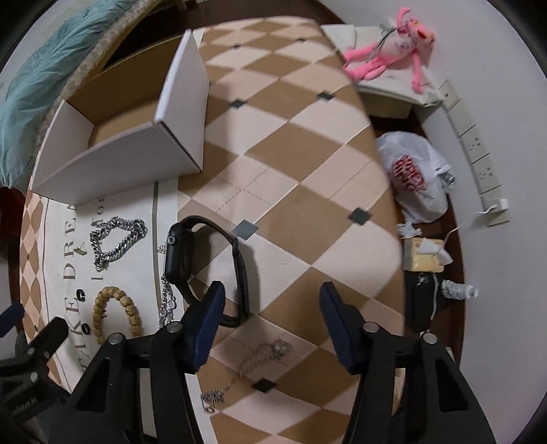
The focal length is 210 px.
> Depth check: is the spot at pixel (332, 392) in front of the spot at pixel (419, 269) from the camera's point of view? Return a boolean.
True
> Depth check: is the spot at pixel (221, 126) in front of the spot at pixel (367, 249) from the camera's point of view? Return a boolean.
False
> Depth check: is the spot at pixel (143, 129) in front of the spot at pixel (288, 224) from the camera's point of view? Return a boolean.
True
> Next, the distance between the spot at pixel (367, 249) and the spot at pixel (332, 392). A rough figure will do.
It's about 0.12 metres.
